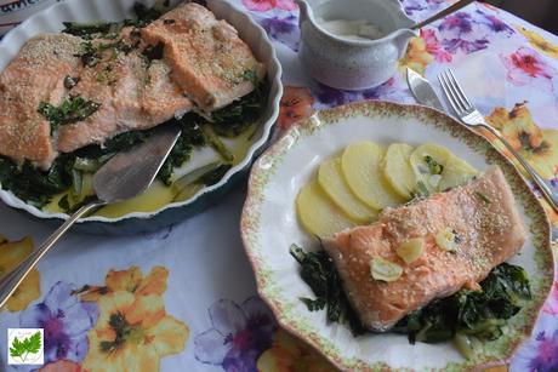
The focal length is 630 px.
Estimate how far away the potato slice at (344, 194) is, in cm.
56.5
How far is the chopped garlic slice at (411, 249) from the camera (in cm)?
51.3
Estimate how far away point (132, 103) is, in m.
0.597
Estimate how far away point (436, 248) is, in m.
0.526
